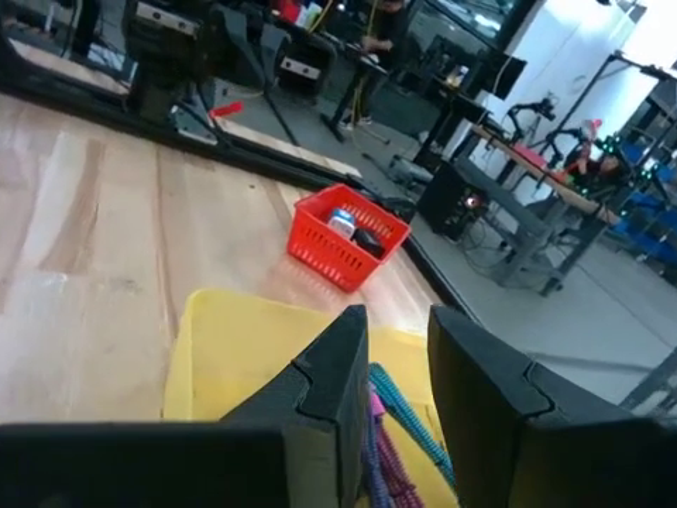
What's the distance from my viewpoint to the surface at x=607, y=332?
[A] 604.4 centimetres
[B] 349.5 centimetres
[B]
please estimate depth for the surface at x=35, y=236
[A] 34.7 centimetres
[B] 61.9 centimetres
[A]
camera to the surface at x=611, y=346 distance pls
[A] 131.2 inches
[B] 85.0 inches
[A]
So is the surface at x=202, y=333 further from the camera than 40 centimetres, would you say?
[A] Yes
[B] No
[B]
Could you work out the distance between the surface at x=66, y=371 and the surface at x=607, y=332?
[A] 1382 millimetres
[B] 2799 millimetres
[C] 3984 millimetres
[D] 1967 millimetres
[C]
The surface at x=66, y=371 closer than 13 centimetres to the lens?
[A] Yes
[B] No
[B]
